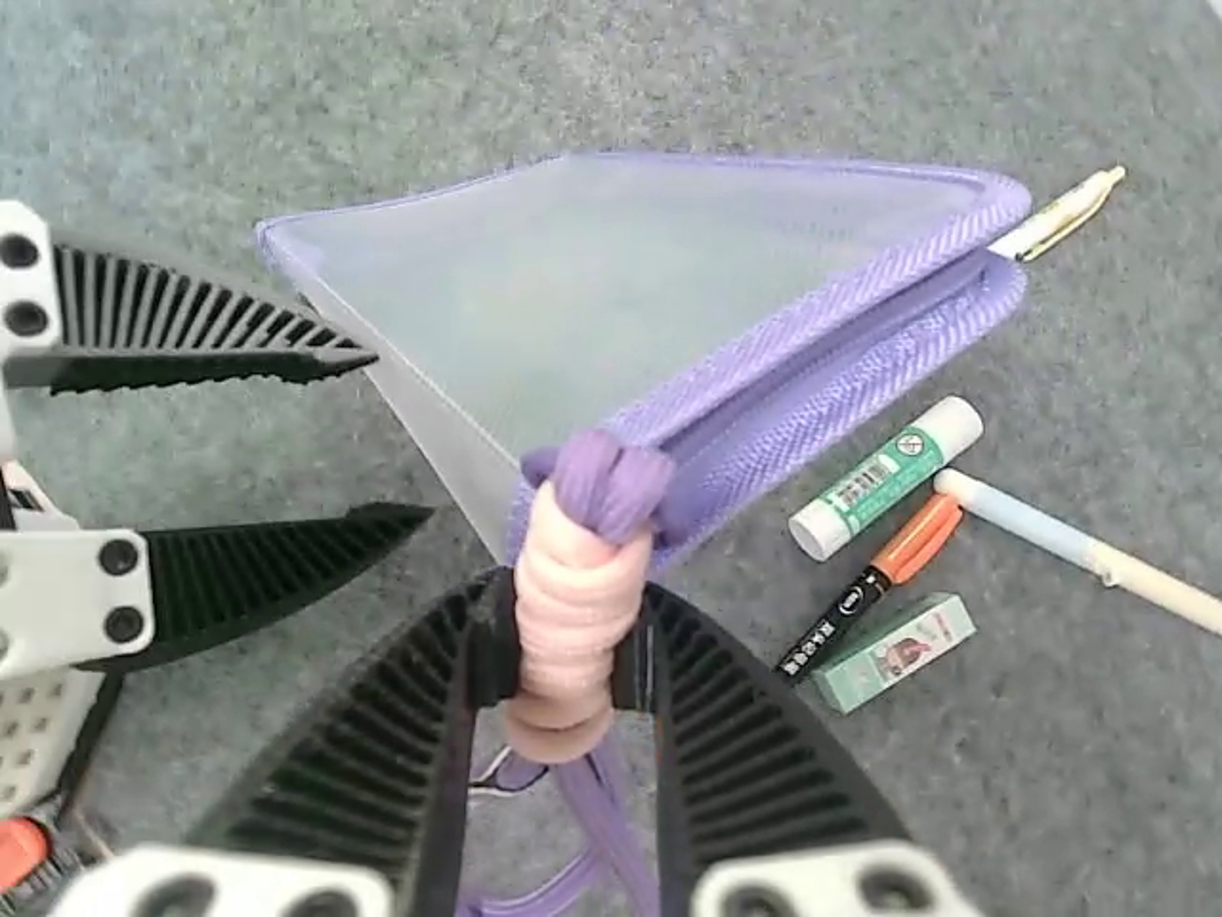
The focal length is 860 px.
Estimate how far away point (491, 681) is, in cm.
11.5
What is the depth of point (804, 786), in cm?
8.8
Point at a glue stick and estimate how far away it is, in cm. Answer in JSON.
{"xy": [890, 476], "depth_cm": 32.2}
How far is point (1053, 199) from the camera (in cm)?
36.4
